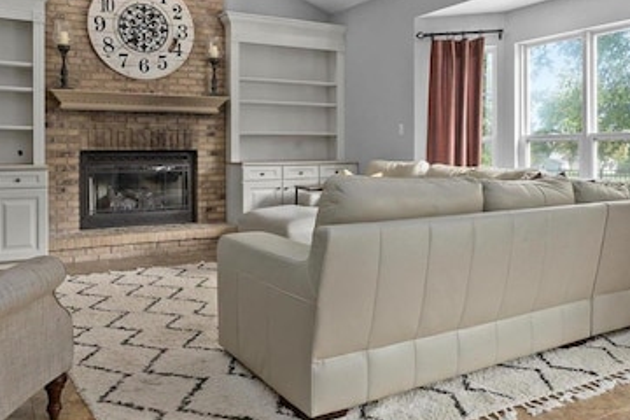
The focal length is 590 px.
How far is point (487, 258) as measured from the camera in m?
2.45

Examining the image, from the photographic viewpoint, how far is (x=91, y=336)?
3355 mm

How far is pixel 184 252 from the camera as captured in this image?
5938mm

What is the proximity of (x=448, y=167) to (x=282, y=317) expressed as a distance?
10.2 feet

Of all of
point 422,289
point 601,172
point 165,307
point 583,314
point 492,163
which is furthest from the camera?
point 492,163

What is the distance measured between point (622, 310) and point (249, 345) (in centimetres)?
201

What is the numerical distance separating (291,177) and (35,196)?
2.51 meters

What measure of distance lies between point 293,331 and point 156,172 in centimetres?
453

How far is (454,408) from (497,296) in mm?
520

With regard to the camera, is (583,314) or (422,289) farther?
(583,314)

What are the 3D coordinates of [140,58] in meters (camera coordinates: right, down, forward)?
(-1.80, -1.59, 6.17)

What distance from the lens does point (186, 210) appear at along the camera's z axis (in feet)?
21.6

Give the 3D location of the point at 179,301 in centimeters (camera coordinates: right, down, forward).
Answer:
(-89, 60, 407)

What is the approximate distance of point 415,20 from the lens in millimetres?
5776

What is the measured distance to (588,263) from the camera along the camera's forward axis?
113 inches

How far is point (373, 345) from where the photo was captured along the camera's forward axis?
2.31 meters

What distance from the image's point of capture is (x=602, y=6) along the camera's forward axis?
15.2 feet

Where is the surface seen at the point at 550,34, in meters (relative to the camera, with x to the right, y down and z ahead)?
(2.16, -1.61, 5.12)

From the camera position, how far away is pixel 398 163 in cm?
553

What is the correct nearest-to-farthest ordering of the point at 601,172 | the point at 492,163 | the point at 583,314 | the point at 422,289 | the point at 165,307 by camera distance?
the point at 422,289
the point at 583,314
the point at 165,307
the point at 601,172
the point at 492,163

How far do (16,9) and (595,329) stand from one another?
5375mm

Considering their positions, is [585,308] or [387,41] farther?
[387,41]

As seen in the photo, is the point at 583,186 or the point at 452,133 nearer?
the point at 583,186
